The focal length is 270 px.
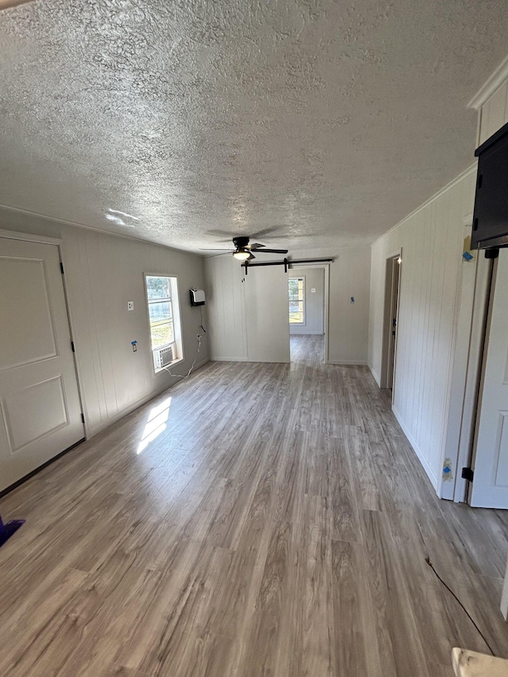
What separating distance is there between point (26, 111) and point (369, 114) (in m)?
1.43

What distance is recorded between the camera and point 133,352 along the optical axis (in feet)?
13.0

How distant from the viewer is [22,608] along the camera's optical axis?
4.93 feet

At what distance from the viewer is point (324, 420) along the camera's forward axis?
3.48 m

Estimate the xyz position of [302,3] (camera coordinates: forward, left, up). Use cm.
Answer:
(72, -13, 89)

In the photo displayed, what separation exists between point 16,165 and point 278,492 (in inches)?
113

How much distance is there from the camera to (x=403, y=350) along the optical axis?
10.6 ft

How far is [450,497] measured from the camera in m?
2.12

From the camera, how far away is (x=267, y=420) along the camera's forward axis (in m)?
3.55

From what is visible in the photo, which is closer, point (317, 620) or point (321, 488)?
point (317, 620)

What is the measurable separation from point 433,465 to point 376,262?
3.57 meters

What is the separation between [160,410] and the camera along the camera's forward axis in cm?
398

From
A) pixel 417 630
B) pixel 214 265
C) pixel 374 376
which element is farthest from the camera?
pixel 214 265

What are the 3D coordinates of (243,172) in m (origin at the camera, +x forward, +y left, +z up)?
(1.77, 0.07, 1.08)

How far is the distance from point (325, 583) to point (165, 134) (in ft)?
8.30

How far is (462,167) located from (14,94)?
2376 mm

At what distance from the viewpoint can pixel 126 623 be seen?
1418 mm

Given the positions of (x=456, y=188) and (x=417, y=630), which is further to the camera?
(x=456, y=188)

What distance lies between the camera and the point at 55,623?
1.43m

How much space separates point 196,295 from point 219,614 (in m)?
4.94

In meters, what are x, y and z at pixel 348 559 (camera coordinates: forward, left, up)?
(1.70, -0.58, -1.36)

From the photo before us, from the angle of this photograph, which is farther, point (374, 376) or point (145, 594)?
point (374, 376)

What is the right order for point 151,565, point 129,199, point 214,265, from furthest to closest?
1. point 214,265
2. point 129,199
3. point 151,565
